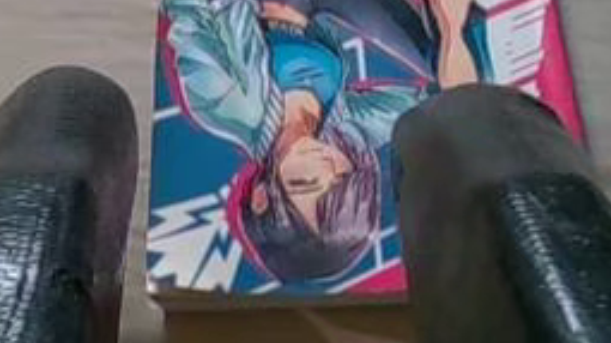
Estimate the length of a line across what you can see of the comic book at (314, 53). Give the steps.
Actual size ≈ 14.9 cm
Edge pixels: (157, 58), (564, 46)
Apparent size = sqrt((564 - 157)^2 + (58 - 46)^2) = 407 px
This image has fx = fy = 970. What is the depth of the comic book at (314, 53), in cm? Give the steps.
Depth = focal length * actual size / apparent size = 970 * 14.9 / 407 = 35.5 cm
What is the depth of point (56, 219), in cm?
6.9
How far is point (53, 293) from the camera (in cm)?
6.3
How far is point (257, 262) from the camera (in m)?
0.323
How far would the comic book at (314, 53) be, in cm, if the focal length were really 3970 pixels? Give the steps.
Depth = focal length * actual size / apparent size = 3970 * 14.9 / 407 = 145.3 cm
